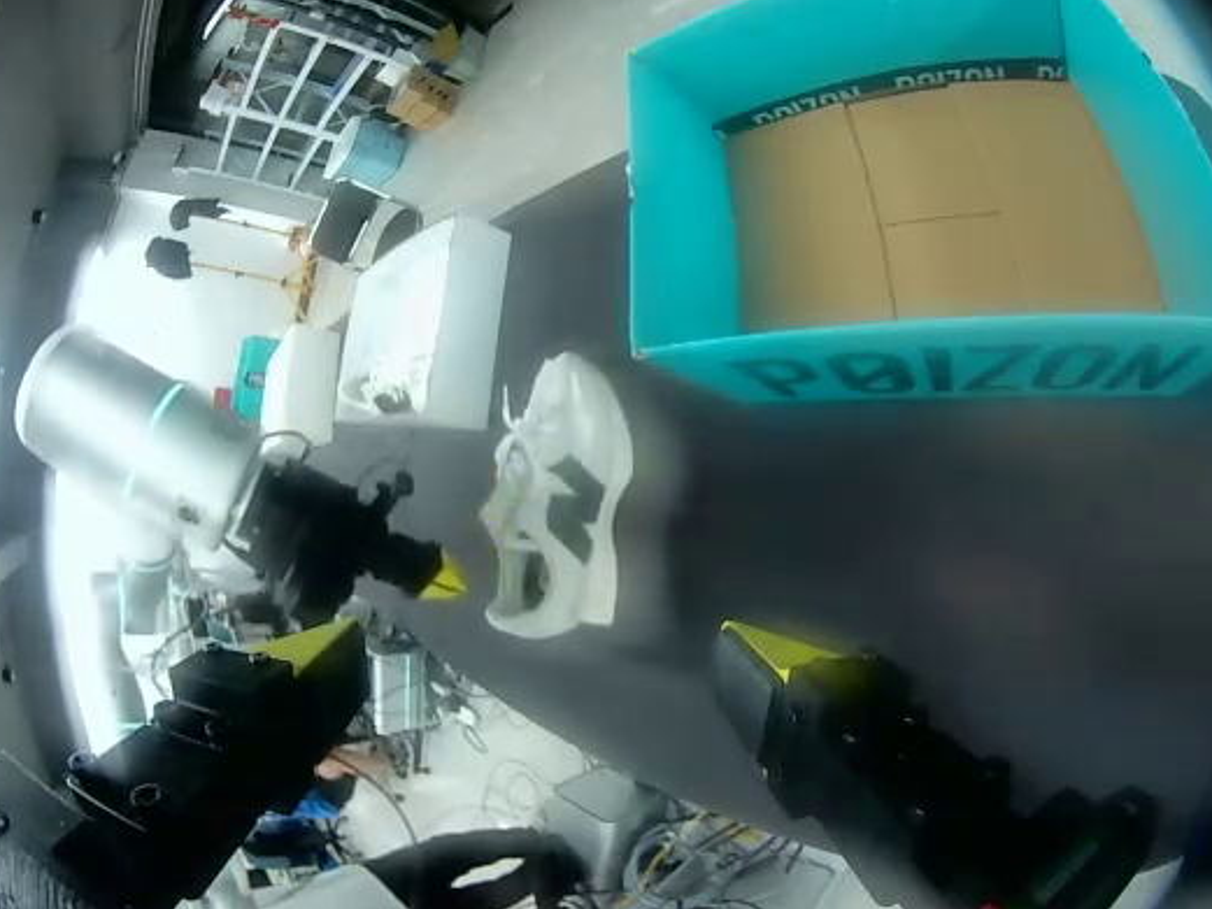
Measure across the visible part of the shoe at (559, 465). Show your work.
Real size ≈ 28.1 cm
Opposite edges: (538, 638), (573, 354)
Apparent size = √((573 − 538)² + (638 − 354)²) = 286 px
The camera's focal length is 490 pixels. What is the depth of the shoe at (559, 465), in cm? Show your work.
Distance from the camera = focal length × real size ÷ apparent size = 490 × 28.1 ÷ 286 = 48.1 cm
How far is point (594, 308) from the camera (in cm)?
53.8
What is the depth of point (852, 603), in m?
0.306
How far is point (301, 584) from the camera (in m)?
0.277
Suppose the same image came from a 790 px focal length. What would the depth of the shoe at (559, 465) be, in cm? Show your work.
Distance from the camera = focal length × real size ÷ apparent size = 790 × 28.1 ÷ 286 = 77.6 cm
